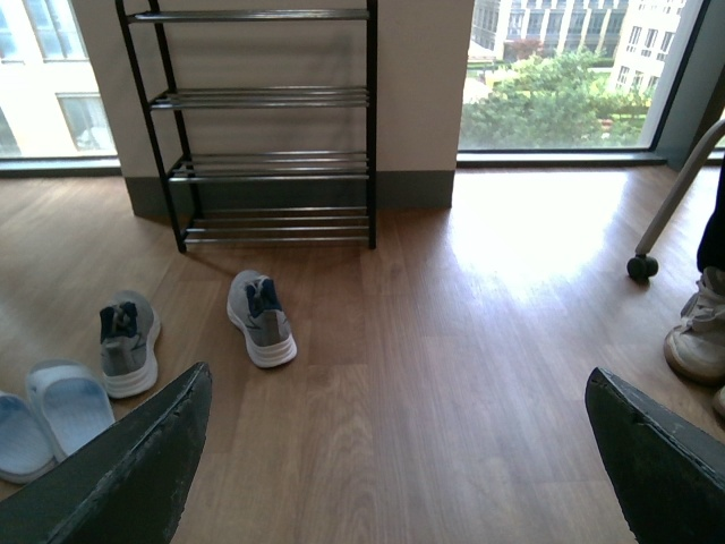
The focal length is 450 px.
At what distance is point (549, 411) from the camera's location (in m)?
0.725

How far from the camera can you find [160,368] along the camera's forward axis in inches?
31.46

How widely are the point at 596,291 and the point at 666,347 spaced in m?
0.205

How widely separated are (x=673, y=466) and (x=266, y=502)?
625 mm

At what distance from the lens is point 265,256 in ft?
3.617

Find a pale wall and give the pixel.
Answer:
(419, 68)

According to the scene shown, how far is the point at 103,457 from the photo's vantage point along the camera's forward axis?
2.71 inches

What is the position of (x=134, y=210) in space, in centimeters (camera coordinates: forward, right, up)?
(129.8, -66.1, 19.5)

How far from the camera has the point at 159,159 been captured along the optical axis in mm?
1061

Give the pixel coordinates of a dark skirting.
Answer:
[414, 187]

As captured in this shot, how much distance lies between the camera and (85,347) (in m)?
0.845

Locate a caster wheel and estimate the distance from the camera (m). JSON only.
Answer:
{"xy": [642, 269], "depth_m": 1.022}

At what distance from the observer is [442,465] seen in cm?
64.7

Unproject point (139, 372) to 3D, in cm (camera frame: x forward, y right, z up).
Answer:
(74.2, -36.8, -15.7)

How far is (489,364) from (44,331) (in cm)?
85.6

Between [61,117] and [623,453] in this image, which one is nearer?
[623,453]

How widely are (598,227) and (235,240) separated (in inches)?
39.19

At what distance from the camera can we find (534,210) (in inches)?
52.83

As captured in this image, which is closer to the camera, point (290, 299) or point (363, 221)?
point (290, 299)
